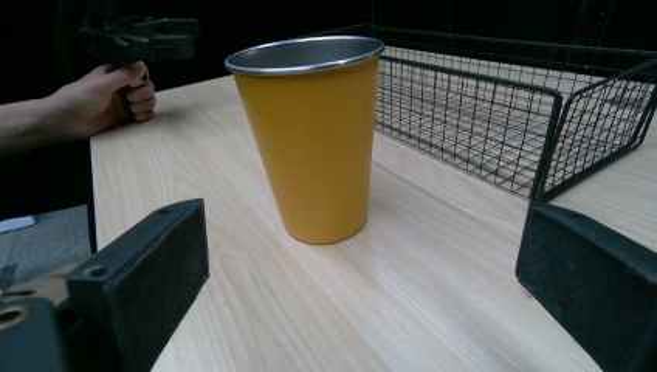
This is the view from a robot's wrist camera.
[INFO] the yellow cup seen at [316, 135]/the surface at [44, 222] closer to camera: yellow cup seen at [316, 135]
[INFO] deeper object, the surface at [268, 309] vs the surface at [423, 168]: surface at [423, 168]
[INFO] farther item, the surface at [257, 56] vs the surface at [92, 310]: surface at [257, 56]
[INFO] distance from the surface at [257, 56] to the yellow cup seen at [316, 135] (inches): 3.0
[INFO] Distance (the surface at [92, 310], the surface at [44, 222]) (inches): 75.6
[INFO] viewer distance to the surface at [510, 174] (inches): 10.5
